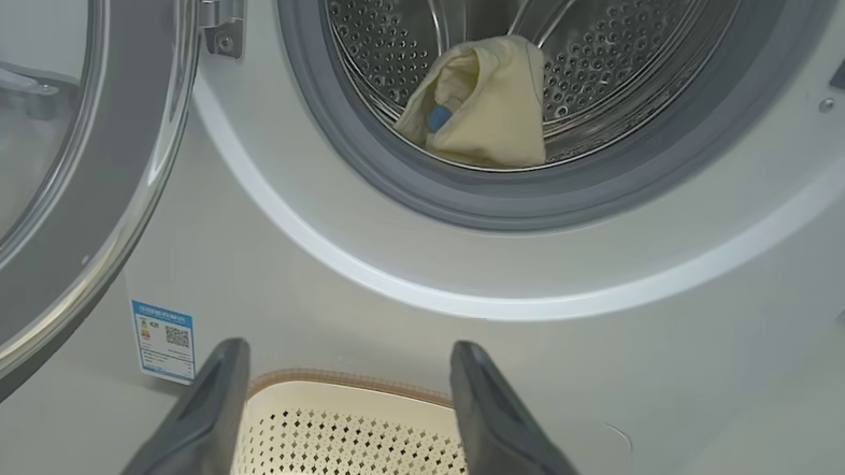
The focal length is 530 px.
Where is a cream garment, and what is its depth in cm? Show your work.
Pixel: (485, 75)
Edges: (407, 103), (541, 101)
Span in pixels = √((541 - 407)² + (103 - 101)²) = 134 px
True span ≈ 11.6 cm
Depth = focal length · true span / span in pixels = 530 · 11.6 / 134 = 45.9 cm
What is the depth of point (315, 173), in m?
0.431
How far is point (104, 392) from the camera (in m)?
0.627
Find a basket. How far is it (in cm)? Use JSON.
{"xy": [346, 438], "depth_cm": 54.3}
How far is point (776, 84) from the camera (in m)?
0.323
